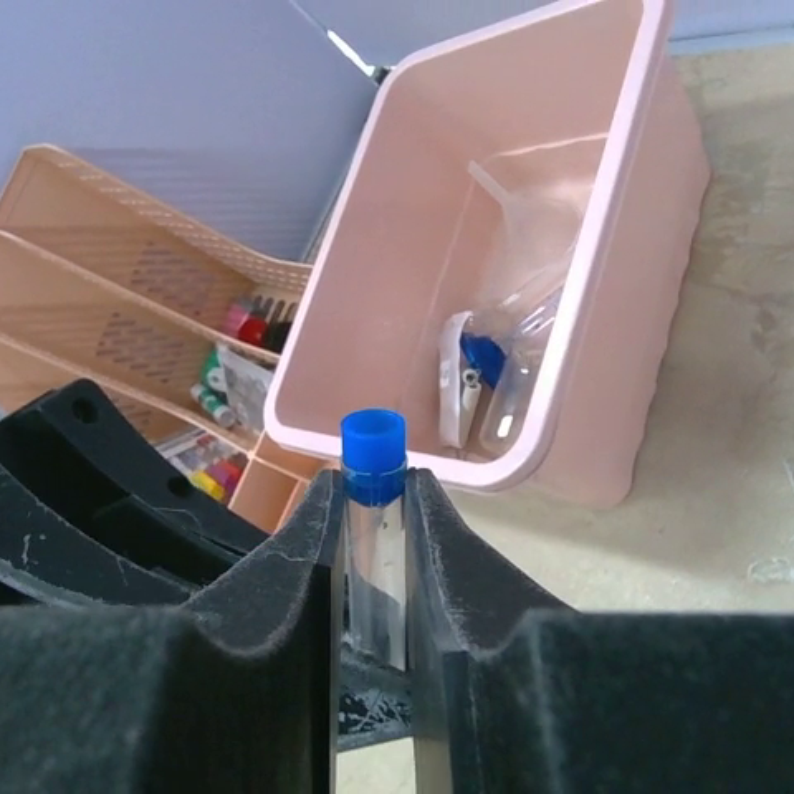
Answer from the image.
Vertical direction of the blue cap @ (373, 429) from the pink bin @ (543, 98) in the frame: down
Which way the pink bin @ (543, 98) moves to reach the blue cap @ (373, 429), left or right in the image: left.
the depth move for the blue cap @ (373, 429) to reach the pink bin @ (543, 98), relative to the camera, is farther
